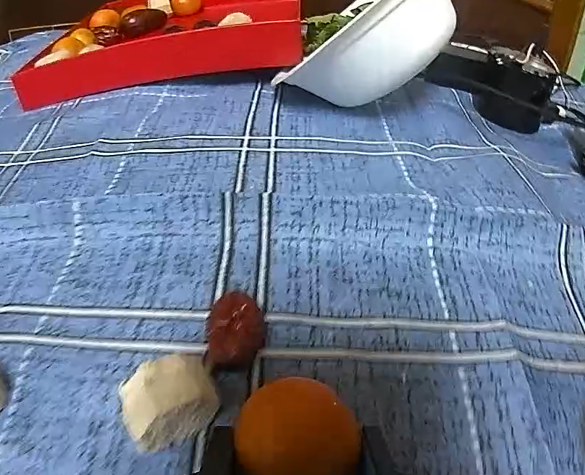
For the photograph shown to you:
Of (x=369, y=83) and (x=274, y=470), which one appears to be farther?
(x=369, y=83)

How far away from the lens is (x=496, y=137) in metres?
0.29

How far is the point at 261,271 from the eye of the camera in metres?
0.17

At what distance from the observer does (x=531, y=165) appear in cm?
26.3

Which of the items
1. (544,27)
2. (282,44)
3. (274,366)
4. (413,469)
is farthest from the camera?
(544,27)

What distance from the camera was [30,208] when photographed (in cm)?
18.5

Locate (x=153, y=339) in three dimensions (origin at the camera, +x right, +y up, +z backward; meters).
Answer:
(-0.049, -0.035, -0.148)

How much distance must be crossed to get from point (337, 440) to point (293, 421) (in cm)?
1.2

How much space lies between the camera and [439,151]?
261 mm

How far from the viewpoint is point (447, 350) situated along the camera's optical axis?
0.15m

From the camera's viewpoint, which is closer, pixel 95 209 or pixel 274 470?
pixel 274 470

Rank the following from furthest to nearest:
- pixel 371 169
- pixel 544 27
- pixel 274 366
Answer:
pixel 544 27, pixel 371 169, pixel 274 366

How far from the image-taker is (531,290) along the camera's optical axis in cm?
17.5

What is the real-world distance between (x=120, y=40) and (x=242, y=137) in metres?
0.25

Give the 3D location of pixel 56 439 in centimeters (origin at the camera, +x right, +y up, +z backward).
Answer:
(-7.5, -6.0, -11.6)

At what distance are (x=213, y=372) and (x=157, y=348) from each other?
0.074ft

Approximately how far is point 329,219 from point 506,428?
10.8 cm

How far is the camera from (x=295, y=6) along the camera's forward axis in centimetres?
45.5

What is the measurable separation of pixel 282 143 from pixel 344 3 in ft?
1.52

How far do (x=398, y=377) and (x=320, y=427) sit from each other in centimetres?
5.5

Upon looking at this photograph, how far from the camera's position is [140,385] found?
0.359ft

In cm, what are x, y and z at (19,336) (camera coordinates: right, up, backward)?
(-10.5, -3.3, -14.5)

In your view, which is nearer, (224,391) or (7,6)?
(224,391)
